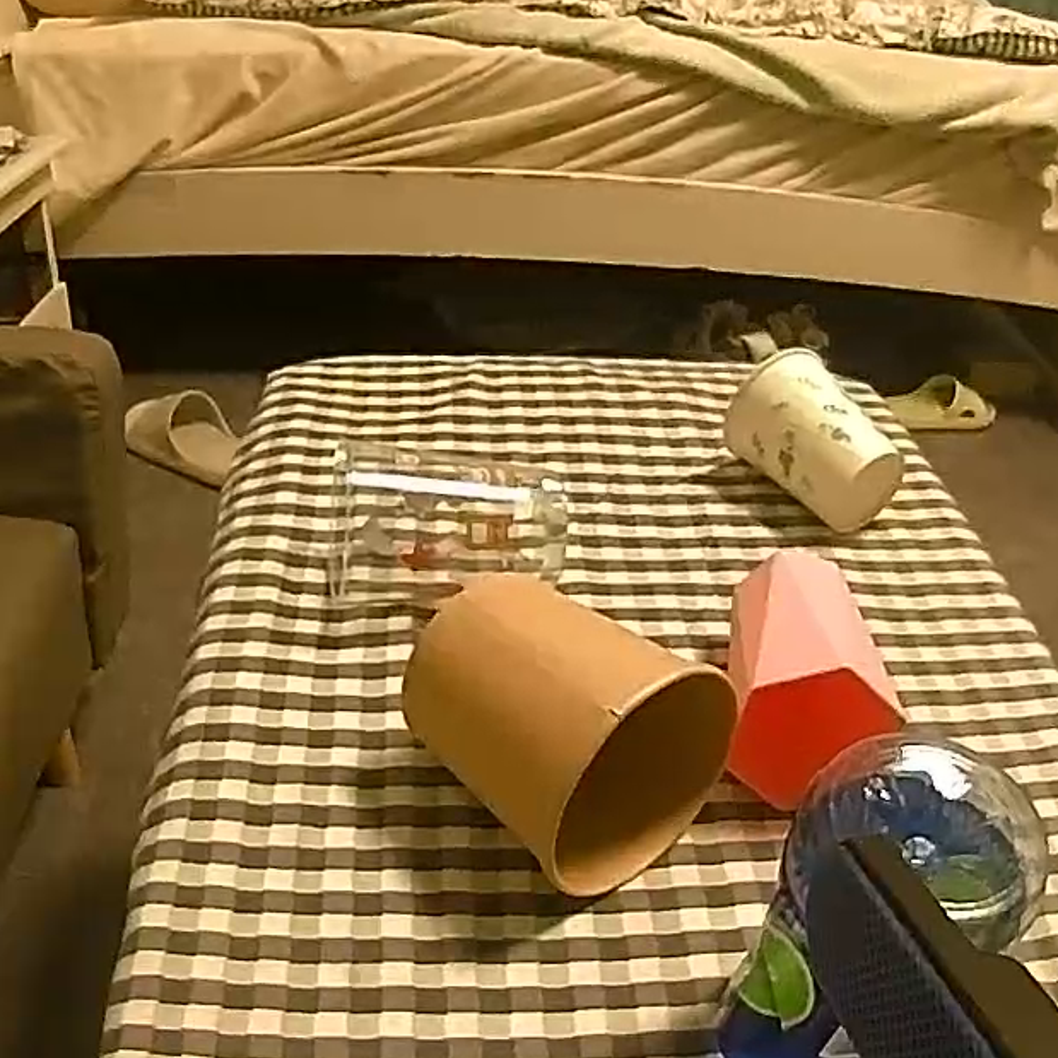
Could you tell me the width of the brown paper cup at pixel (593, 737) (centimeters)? 7.4 cm
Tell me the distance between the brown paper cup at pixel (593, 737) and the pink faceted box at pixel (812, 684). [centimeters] 9.6 cm
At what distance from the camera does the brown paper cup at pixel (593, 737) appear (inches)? 11.8 in
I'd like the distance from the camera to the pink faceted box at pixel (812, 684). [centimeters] 34.1 cm
